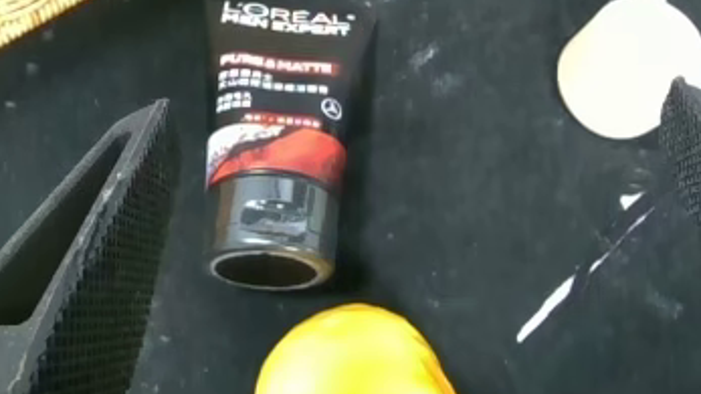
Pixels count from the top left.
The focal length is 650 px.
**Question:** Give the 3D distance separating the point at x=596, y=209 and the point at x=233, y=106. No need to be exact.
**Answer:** ~7 inches

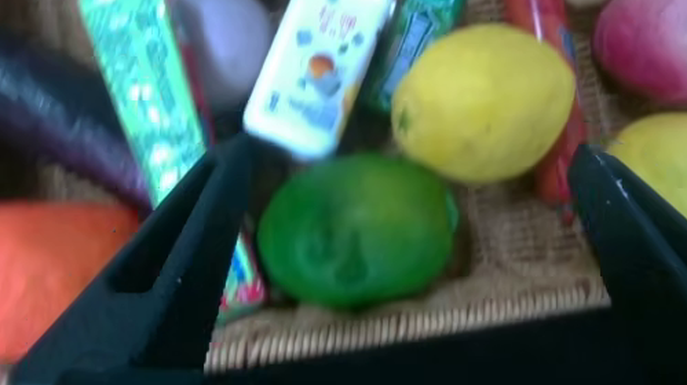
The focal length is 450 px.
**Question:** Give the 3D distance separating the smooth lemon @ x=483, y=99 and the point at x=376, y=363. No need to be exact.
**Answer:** ~6 inches

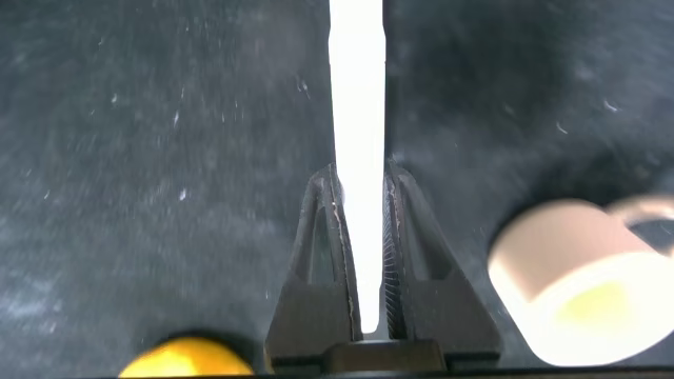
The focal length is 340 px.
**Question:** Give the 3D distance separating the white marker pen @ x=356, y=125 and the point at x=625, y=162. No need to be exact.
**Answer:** ~4 inches

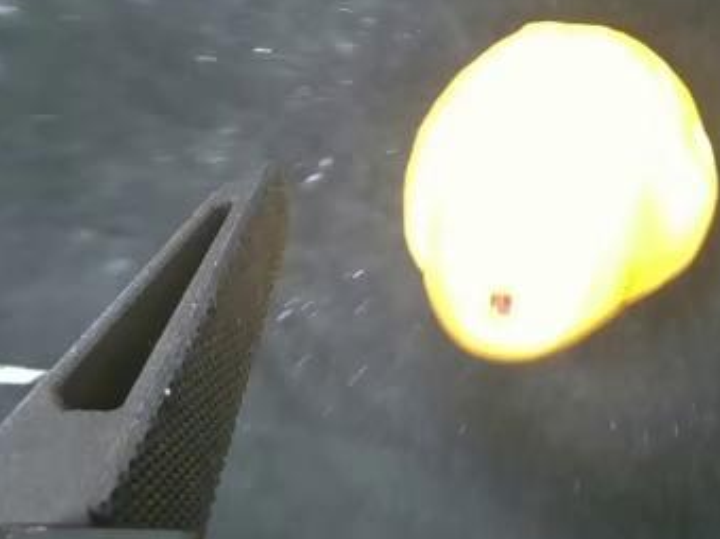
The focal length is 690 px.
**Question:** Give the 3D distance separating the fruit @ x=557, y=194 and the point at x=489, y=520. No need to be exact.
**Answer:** ~5 inches

